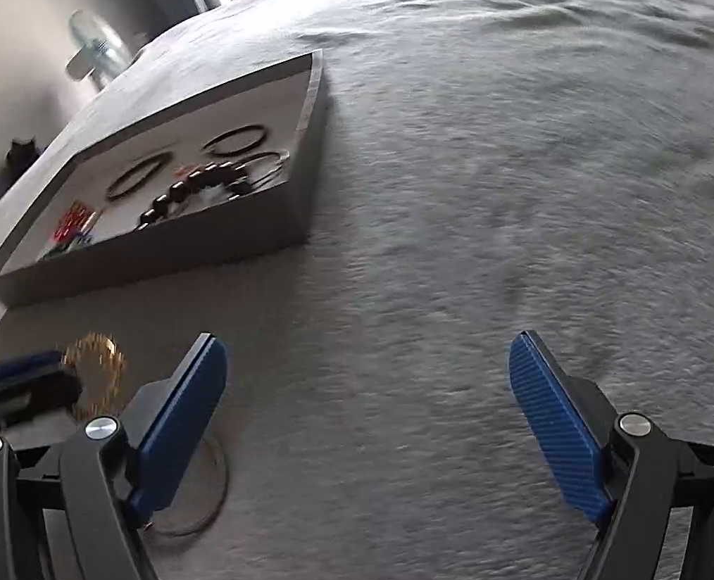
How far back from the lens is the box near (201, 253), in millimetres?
220 mm
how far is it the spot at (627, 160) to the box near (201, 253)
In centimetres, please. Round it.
22 cm
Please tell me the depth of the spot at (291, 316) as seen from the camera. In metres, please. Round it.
0.18 m
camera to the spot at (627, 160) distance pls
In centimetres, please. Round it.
17 cm
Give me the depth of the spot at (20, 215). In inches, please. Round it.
17 in
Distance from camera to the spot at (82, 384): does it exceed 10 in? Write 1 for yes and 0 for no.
0
